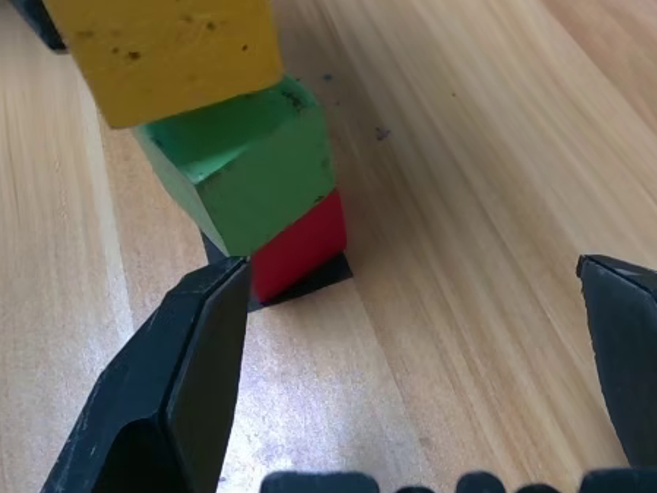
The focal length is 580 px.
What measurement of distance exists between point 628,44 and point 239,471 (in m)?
0.24

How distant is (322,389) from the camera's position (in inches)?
7.31

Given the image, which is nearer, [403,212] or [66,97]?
[403,212]

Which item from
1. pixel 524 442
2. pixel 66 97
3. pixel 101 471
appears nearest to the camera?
pixel 101 471

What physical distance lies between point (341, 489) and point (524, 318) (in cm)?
14.5

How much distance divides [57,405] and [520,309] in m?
0.16

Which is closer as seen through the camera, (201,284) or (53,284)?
(201,284)

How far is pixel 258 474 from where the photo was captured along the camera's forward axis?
0.17m

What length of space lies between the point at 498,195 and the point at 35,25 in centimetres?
16.2

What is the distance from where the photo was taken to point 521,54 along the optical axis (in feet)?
0.85

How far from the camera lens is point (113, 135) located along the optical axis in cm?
25.3

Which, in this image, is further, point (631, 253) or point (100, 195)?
point (100, 195)

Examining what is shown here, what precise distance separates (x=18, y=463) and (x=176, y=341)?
0.13 meters

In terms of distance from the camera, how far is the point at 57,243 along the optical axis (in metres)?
0.23

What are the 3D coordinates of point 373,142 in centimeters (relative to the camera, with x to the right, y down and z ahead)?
(1.9, -4.3, 24.0)

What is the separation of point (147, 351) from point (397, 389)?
109mm

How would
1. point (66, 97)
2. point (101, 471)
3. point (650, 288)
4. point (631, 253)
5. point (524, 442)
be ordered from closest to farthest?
1. point (101, 471)
2. point (650, 288)
3. point (524, 442)
4. point (631, 253)
5. point (66, 97)

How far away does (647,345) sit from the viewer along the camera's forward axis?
3.61 inches

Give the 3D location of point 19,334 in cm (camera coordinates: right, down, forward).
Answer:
(-10.9, 3.1, 20.7)

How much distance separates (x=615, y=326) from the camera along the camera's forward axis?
0.10 metres

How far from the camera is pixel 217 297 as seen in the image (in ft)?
0.35

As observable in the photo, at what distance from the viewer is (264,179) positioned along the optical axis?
0.15 m

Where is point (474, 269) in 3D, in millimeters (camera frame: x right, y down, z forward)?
(52, 8, 203)
